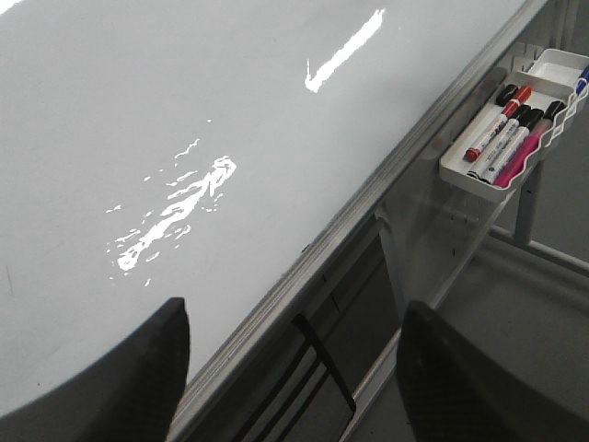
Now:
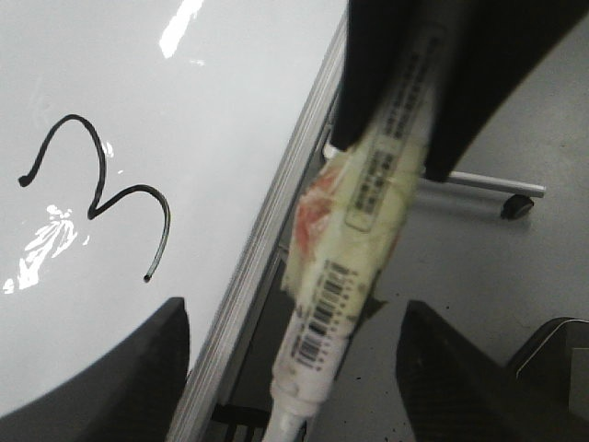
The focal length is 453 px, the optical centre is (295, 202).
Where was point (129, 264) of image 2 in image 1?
[290, 158]
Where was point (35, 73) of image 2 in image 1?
[274, 17]
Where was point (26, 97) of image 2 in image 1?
[265, 30]
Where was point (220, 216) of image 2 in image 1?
[356, 152]
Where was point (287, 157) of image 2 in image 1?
[416, 129]
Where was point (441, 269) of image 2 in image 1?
[522, 345]
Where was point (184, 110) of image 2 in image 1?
[354, 71]
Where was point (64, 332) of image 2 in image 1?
[242, 182]
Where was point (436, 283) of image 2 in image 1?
[514, 357]
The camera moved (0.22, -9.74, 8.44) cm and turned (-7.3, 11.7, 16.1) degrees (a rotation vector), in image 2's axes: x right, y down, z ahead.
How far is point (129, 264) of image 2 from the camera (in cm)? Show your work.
In image 1: (290, 158)
Lens distortion: small
Corrected for the turn = (290, 158) rotated by (7.3, -11.7, -16.1) degrees = (175, 114)
Disparity in y = 114 - 264 = -150 px
Pixels from centre = 114 - 202 = -88 px
Depth = (focal length * move down - pixels from centre * move ahead) / disparity = (453 * (-9.74) - (-88) * 8.44) / (-150) = (-4412.22 - (-742.72)) / (-150) = -3669.5 / (-150) = 24.5 cm
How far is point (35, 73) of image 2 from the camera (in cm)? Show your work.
In image 1: (274, 17)
Lens distortion: small
Corrected for the turn = (274, 17) rotated by (7.3, -11.7, -16.1) degrees = (110, -35)
Disparity in y = -35 - 73 = -108 px
Pixels from centre = -35 - 202 = -237 px
Depth = (focal length * move down - pixels from centre * move ahead) / disparity = (453 * (-9.74) - (-237) * 8.44) / (-108) = (-4412.22 - (-2000.28)) / (-108) = -2411.94 / (-108) = 22.3 cm
